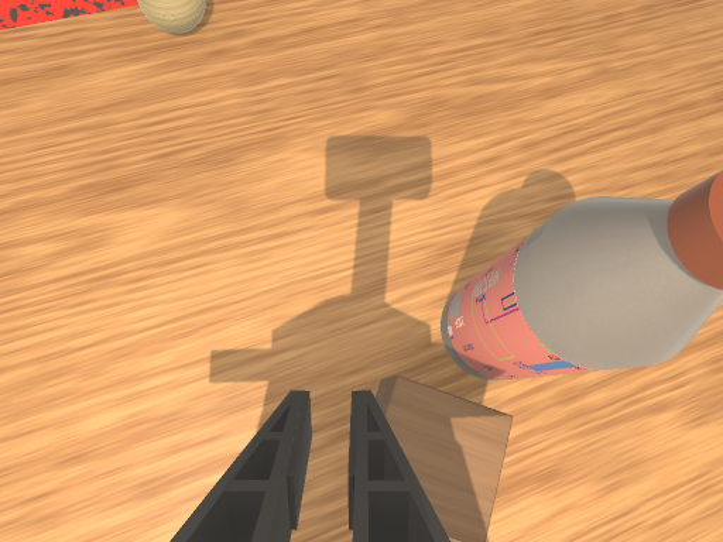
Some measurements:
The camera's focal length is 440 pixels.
* **shallower of the block at column 449, row 450 and point column 170, row 371:** the block at column 449, row 450
* **the bottle at column 593, row 288 camera depth:** 13.6cm
* **farther of point column 476, row 35 and point column 655, row 455:** point column 476, row 35
* **the block at column 449, row 450 → the bottle at column 593, row 288 length:** 10.1cm
* **lens-to-point column 328, row 41 distance:** 32.0cm
* **point column 476, row 35 distance from point column 127, row 247:** 29.1cm
* **point column 72, row 93 distance to camera:** 28.8cm
* **range to point column 127, row 247:** 26.4cm
